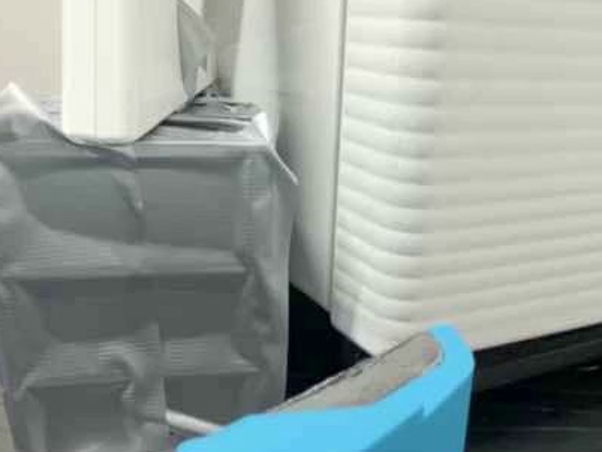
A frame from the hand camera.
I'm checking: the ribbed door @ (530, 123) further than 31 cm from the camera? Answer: No
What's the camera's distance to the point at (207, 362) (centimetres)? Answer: The camera is 21.7 cm from the point at (207, 362).
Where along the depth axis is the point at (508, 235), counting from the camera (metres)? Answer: It's roughly 0.208 m from the lens.
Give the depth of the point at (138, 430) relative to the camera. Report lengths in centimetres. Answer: It's roughly 22.1 cm from the lens.
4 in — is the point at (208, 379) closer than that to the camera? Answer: No
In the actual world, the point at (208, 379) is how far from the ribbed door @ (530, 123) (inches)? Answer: ~5.2 in
